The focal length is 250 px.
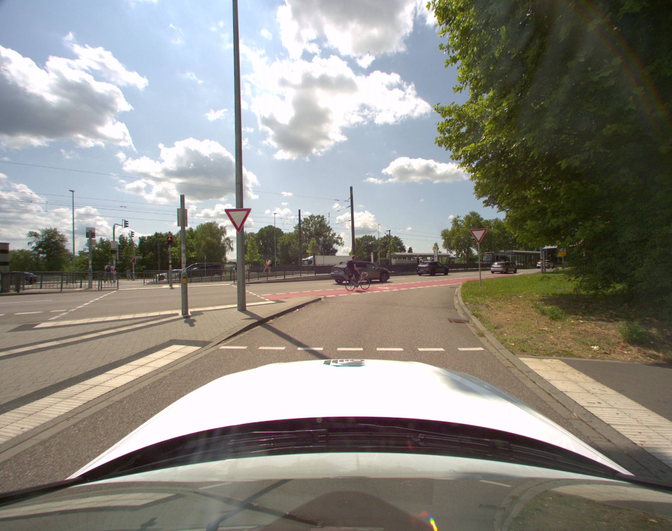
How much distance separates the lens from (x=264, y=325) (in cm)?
645

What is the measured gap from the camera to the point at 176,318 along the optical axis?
7.00 metres

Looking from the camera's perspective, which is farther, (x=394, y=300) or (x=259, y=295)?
(x=259, y=295)

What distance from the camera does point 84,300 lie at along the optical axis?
10591 mm

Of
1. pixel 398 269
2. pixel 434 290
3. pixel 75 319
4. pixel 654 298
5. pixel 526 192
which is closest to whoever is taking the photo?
pixel 654 298

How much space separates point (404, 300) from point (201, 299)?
8.56 meters

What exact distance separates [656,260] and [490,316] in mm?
3288

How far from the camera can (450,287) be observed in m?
14.6

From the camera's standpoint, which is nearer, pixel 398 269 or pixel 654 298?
pixel 654 298

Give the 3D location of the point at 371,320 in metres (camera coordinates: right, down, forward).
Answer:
(0.83, 1.49, 6.70)

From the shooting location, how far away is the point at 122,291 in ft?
46.2

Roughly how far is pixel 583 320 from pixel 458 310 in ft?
9.90

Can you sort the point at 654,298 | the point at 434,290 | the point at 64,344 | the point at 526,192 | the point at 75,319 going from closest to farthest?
the point at 64,344, the point at 654,298, the point at 75,319, the point at 526,192, the point at 434,290

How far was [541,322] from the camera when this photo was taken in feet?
18.8

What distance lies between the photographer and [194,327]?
236 inches

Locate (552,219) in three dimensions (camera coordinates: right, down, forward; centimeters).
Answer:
(560, -117, 666)

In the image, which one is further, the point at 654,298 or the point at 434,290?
the point at 434,290

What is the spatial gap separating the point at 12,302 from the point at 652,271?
19949mm

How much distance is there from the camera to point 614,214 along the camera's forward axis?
237 inches

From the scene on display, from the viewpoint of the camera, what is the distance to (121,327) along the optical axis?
20.3 ft

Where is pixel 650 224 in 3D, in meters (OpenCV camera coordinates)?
(6.50, -0.82, 5.27)

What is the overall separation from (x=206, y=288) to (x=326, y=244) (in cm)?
5742

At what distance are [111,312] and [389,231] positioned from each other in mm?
23975
